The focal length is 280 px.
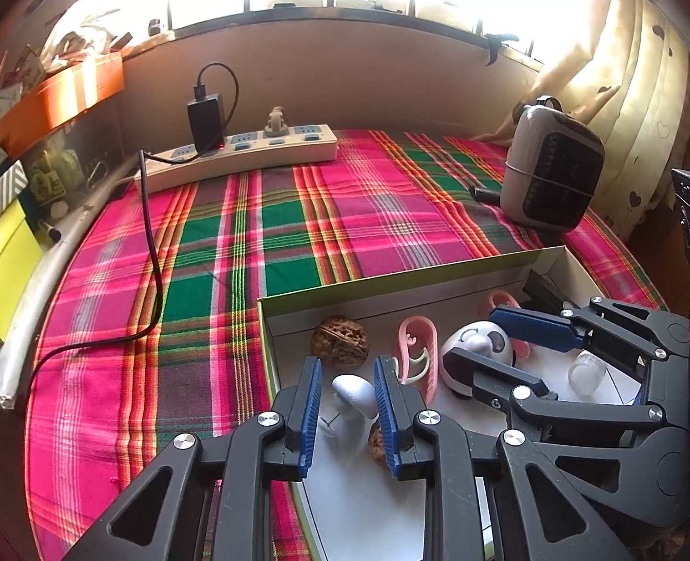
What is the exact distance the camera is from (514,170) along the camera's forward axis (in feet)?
0.729

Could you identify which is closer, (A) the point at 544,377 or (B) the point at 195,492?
(B) the point at 195,492

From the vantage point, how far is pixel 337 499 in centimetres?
9.9

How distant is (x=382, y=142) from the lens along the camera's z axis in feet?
1.223

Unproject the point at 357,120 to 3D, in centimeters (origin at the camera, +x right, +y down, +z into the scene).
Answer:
(2.1, -28.7, 44.6)

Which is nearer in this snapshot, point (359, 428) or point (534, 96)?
point (359, 428)

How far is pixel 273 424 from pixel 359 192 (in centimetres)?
23.6

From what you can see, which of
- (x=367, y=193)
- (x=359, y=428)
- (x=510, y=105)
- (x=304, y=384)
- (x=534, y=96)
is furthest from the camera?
(x=510, y=105)

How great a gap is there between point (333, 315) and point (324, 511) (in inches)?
4.08

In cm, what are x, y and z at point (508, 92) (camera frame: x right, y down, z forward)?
(33.1, -38.8, 40.4)

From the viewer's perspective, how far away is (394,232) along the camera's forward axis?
8.99 inches

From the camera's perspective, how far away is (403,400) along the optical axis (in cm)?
8.6

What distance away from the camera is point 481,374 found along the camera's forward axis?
0.113m

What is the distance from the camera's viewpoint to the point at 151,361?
13.9 cm

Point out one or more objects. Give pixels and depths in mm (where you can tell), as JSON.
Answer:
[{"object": "grey heater", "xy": [551, 165], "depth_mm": 197}, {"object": "white panda-faced toy", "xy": [479, 343], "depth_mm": 134}, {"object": "power strip", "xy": [251, 156], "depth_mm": 285}, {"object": "small clear bottle", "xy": [585, 373]}]

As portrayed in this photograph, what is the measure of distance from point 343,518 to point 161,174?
14.11 inches

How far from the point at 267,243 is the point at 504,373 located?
181 millimetres

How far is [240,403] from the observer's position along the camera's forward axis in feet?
0.427
